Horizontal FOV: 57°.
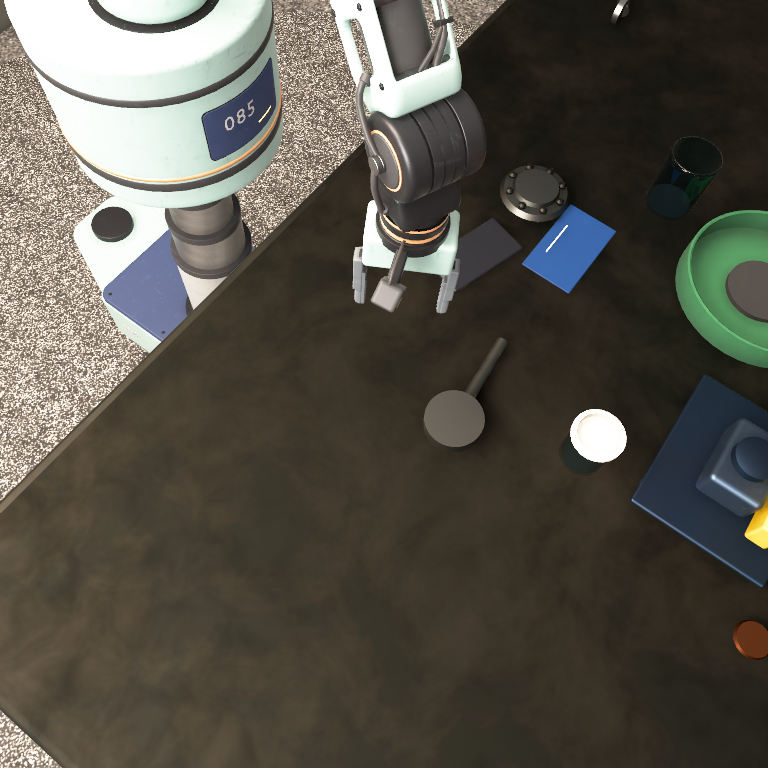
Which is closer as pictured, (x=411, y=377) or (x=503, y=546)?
(x=503, y=546)

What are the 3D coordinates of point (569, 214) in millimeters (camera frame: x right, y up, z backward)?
(278, 254, -1061)

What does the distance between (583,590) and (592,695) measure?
11.3 centimetres

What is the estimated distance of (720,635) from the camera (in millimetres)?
816

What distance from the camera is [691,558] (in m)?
0.852

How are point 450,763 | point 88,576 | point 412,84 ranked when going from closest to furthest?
point 412,84, point 450,763, point 88,576

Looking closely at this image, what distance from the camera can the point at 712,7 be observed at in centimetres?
128.4

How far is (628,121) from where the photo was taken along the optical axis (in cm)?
115.3

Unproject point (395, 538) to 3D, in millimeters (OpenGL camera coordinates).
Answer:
(14, -184, -844)

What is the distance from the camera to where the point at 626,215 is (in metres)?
1.070

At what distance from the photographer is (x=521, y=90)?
1170 millimetres

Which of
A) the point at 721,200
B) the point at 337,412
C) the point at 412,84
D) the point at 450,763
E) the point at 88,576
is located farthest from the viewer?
the point at 721,200

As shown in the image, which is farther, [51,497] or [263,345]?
[263,345]

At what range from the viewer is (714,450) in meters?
0.892

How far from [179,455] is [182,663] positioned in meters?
0.241

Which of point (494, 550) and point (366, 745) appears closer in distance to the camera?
point (366, 745)

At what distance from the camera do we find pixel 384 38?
1.668 feet

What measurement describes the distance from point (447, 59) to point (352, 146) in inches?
69.52

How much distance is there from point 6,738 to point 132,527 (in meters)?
0.991

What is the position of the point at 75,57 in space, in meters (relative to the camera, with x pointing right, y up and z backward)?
(-0.376, 0.398, -0.862)

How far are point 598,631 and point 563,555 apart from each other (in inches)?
3.60

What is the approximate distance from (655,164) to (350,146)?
1.279 m

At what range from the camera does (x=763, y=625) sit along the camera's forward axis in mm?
823
